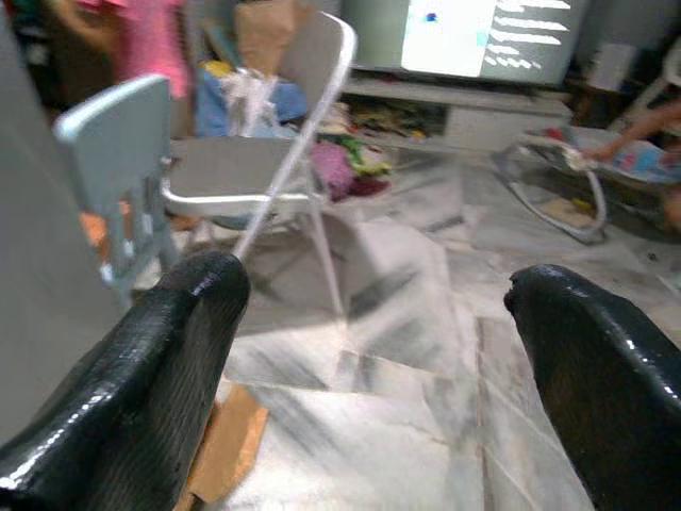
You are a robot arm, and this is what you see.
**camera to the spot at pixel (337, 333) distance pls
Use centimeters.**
115.8cm from the camera.

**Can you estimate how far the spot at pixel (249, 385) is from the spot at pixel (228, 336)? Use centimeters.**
Roughly 97.1cm in a straight line.

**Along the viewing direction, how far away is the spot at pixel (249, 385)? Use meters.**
1.000m, roughly.

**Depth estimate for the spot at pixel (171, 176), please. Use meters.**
The depth is 0.974m.

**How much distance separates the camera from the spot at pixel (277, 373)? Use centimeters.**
Its depth is about 103.7cm.

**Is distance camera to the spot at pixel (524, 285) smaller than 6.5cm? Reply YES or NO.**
NO

